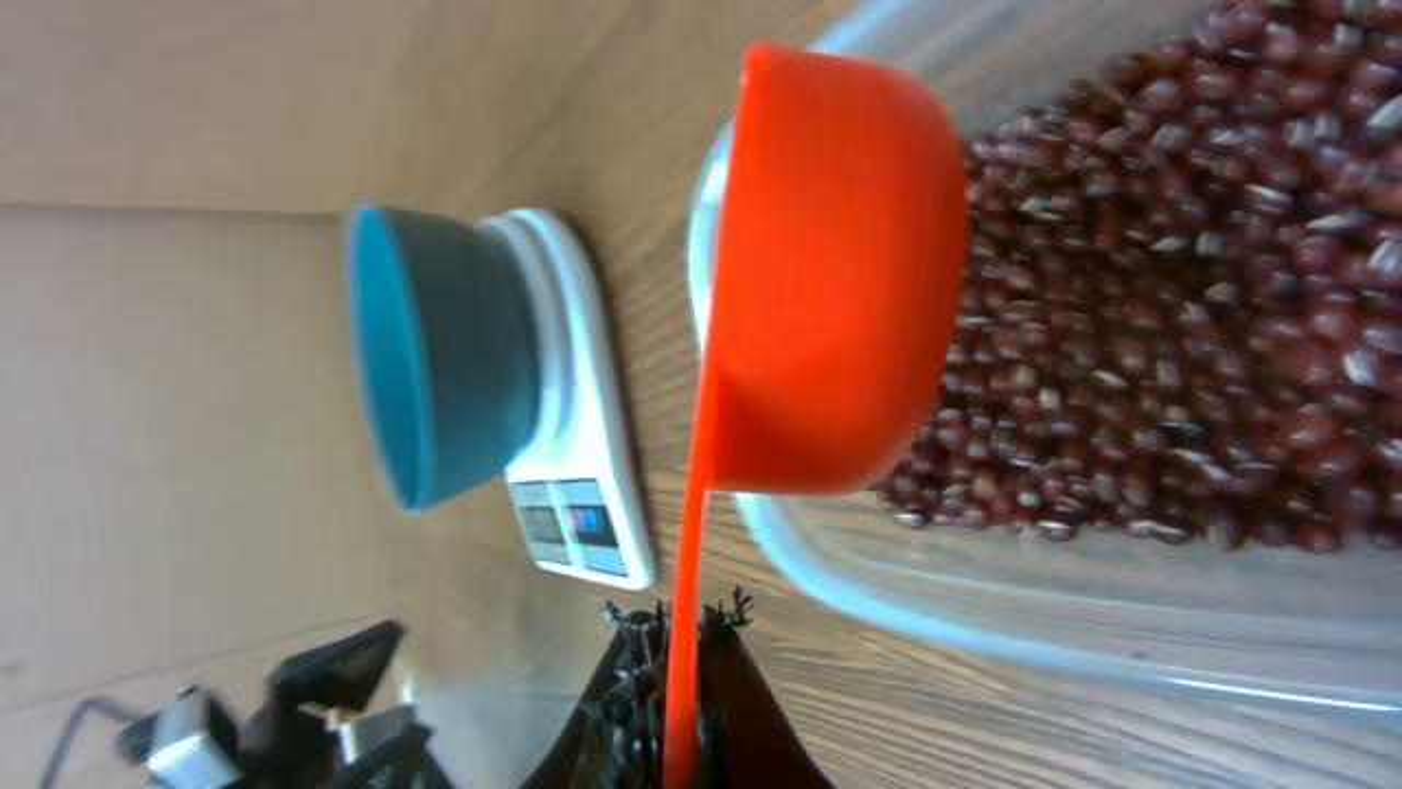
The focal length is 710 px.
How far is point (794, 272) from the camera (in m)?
0.092
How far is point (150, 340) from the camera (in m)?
0.911
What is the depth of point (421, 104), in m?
0.622
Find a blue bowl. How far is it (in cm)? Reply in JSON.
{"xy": [434, 292], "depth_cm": 32.1}
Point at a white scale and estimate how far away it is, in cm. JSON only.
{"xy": [572, 481], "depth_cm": 39.9}
